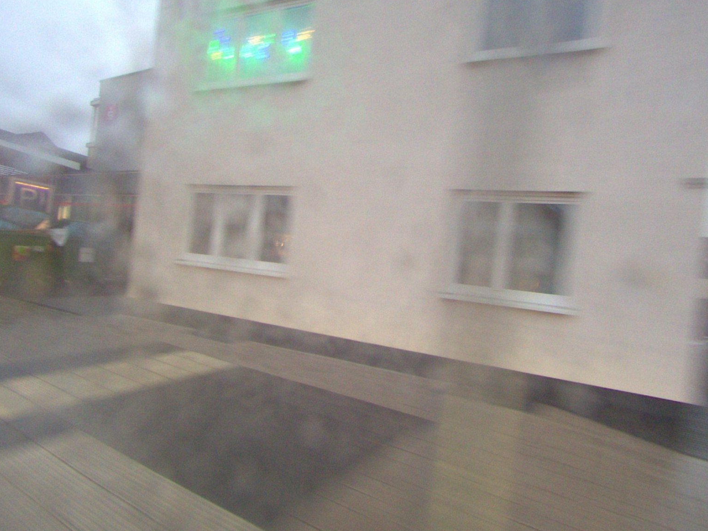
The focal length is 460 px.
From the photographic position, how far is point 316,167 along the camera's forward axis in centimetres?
646

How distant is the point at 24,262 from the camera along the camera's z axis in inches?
395

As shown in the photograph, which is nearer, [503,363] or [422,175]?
[503,363]

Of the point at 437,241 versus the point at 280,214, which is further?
the point at 280,214

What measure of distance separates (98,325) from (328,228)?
390 centimetres

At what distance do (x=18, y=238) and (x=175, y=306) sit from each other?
5.00 metres

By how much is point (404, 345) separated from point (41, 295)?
8.39m

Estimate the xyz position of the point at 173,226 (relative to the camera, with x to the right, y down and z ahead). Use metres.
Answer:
(-3.04, -0.63, 7.72)

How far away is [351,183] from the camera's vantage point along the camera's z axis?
620cm

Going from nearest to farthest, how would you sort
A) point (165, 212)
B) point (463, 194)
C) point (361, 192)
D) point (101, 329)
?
point (463, 194) → point (361, 192) → point (101, 329) → point (165, 212)

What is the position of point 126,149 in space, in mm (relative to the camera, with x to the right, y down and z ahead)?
(-14382, -7044, 29230)

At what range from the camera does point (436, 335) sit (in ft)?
18.3

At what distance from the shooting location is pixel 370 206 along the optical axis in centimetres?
606

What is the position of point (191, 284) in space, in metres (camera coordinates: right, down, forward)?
(-2.64, 0.30, 7.45)

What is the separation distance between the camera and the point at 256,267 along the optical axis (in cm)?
695

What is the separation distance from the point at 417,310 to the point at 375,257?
869mm

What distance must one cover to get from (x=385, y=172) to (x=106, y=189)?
19.4 meters

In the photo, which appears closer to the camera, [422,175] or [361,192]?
[422,175]

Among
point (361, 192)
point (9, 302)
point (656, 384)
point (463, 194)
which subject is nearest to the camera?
point (656, 384)

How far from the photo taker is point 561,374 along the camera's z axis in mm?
4875

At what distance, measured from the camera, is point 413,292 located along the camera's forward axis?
18.8ft

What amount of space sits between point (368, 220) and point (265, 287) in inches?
74.2

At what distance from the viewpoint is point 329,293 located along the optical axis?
627cm
